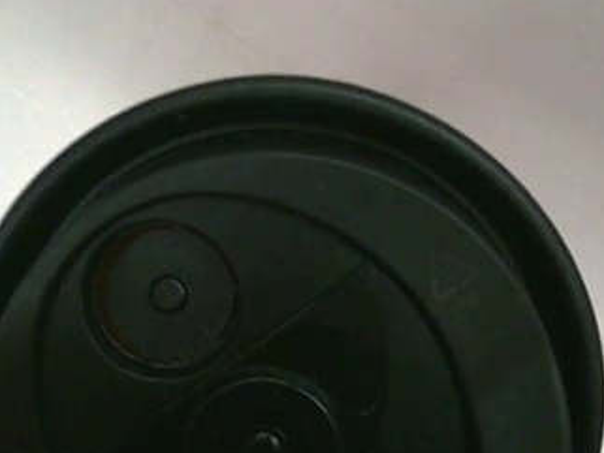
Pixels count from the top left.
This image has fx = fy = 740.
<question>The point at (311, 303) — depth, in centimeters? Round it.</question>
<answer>9</answer>
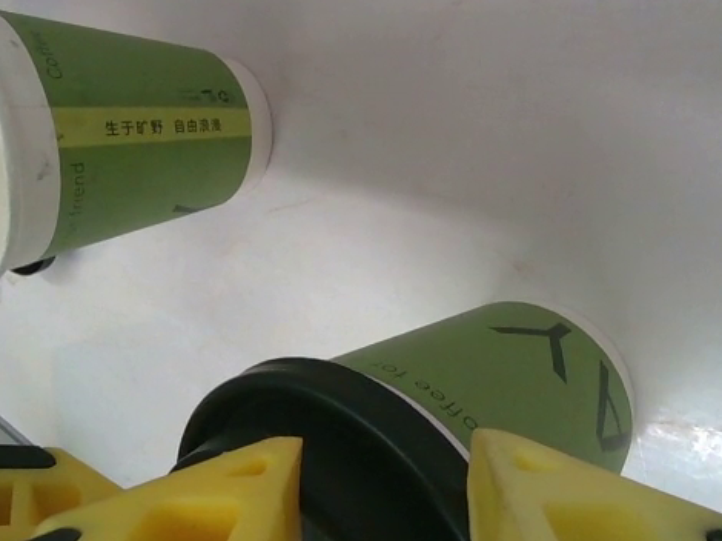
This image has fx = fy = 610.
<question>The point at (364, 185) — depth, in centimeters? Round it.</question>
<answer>23</answer>
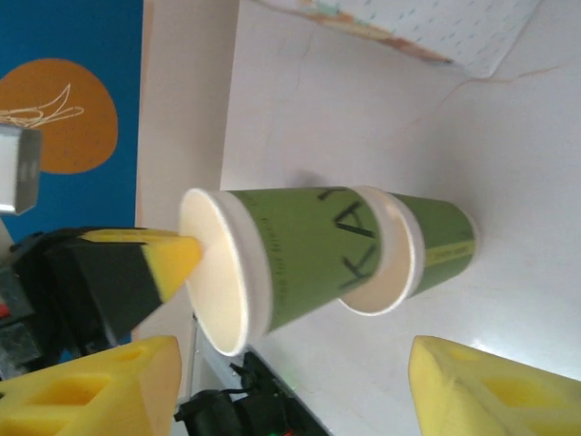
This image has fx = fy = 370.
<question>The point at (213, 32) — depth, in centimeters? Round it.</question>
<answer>62</answer>
